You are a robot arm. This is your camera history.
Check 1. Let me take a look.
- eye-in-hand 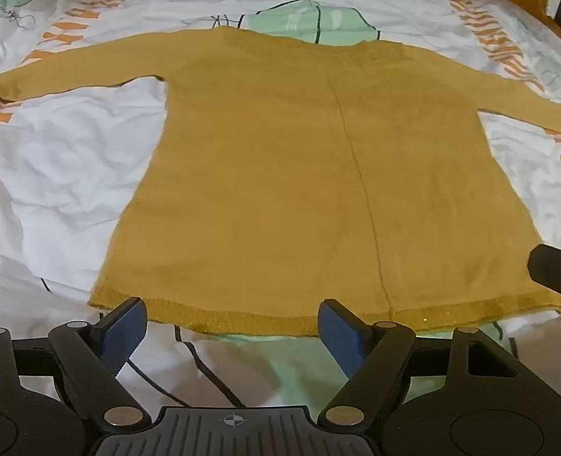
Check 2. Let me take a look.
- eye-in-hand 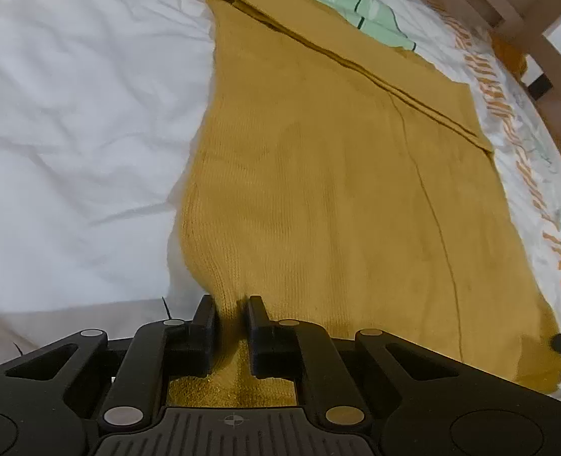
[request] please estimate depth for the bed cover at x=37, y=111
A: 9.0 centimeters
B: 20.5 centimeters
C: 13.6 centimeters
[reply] C
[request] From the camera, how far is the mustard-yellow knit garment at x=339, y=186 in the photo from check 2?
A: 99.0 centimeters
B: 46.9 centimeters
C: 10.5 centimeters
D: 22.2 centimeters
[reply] D
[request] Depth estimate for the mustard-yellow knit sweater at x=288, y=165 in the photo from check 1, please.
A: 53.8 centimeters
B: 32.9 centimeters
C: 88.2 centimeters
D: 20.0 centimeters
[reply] B
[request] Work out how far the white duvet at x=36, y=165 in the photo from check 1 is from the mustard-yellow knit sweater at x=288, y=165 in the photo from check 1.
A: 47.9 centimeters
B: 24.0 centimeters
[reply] B
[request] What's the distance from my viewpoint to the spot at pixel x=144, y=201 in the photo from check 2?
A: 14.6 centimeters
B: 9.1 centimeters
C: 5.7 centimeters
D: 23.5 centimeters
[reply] A
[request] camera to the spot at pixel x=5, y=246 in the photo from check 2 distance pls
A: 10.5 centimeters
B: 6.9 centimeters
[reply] A
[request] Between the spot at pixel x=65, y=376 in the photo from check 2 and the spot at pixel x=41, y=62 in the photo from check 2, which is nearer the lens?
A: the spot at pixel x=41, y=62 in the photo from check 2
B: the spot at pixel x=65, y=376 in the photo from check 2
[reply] B
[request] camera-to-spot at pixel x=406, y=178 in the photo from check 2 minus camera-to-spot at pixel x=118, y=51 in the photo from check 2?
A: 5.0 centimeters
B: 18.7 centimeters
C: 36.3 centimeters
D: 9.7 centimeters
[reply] D
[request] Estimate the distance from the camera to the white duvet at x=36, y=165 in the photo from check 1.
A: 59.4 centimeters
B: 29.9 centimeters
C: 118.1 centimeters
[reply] B
